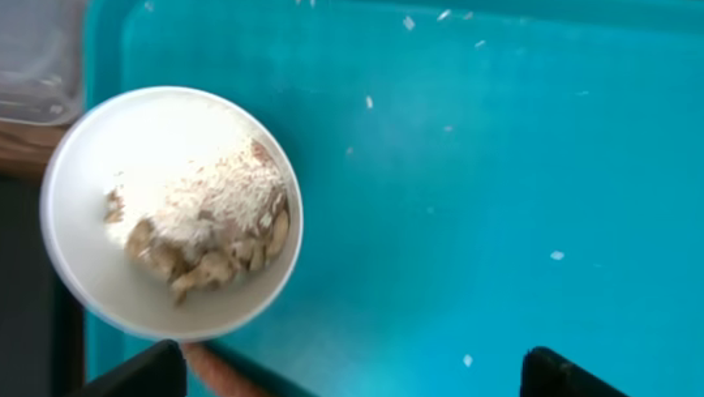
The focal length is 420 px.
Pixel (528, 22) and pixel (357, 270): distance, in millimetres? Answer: Around 171 mm
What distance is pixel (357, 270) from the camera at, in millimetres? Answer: Around 249 mm
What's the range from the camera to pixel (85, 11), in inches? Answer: Around 8.8 in
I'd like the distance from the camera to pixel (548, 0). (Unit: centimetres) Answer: Around 23.3 cm
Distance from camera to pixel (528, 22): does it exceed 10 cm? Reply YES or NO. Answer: YES
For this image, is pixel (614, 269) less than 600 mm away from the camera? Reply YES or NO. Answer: YES
